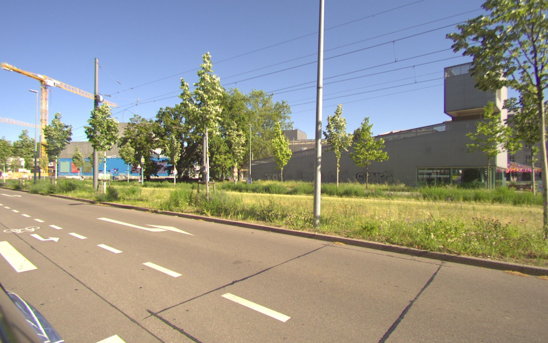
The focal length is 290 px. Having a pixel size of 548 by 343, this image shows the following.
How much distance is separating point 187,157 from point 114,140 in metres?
43.4

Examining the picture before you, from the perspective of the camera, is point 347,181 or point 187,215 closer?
point 187,215

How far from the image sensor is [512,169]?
40515mm

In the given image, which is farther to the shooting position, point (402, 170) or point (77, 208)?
point (402, 170)

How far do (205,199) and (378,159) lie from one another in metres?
26.3

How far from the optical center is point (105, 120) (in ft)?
58.3

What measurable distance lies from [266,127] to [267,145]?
241 inches

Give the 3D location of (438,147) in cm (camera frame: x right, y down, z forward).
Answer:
(1848, -263, 3347)

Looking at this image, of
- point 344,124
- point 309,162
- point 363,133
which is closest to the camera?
point 344,124

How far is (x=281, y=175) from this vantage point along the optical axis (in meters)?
40.7

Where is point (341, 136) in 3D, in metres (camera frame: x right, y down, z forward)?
(4.49, -2.29, 19.77)

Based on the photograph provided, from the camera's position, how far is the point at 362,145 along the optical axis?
34.3 meters

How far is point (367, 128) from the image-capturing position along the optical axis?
33336 mm

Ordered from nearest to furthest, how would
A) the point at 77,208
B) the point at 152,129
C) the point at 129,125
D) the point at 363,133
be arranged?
1. the point at 77,208
2. the point at 363,133
3. the point at 152,129
4. the point at 129,125

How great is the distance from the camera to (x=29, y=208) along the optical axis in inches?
522

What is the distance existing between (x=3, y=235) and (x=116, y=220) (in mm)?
2670

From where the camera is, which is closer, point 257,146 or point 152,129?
point 152,129

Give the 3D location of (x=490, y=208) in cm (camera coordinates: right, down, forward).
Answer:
(781, 128, 1079)

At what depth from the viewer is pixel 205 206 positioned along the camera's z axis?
386 inches

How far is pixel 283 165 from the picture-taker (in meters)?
40.2

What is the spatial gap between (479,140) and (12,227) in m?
31.5

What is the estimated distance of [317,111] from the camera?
7.30 m

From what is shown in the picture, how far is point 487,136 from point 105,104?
34495 mm
